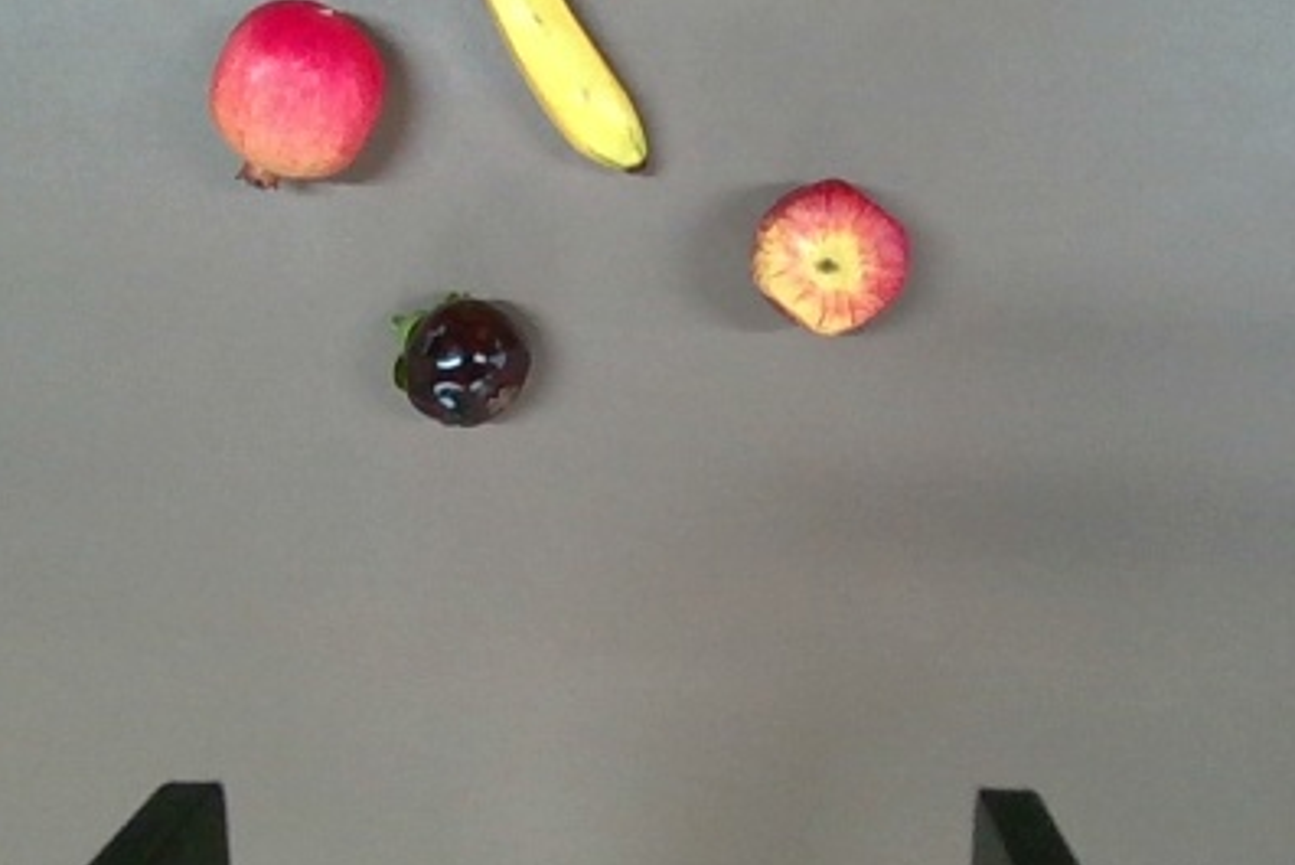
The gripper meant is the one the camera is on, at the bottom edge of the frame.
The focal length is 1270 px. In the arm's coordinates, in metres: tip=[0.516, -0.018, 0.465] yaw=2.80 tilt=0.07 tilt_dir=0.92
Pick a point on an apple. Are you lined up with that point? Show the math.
Apple: pixel (833, 249)
Spot straight below the gripper: (679, 354)
Error right in the picture ~ 0.070 m
Error up in the picture ~ 0.054 m
Picture right, in the arm's axes = (cos(yaw), sin(yaw)) = (cos(2.80), sin(2.80)) = (-0.942, 0.335)
Picture up, in the arm's axes = (-sin(yaw), cos(yaw)) = (-0.335, -0.942)
Move = error right * picture right + error up * picture up = 0.070 * (-0.942, 0.335) + 0.054 * (-0.335, -0.942) = (-0.084, -0.027) m
New position = tip + move = (0.516, -0.018) + (-0.084, -0.027) = (0.432, -0.045) m
Length of the move = sqrt((-0.084)**2 + (-0.027)**2) = 0.088 m
Lined up (within 0.02 m)? 0.088 >= 0.02, so no
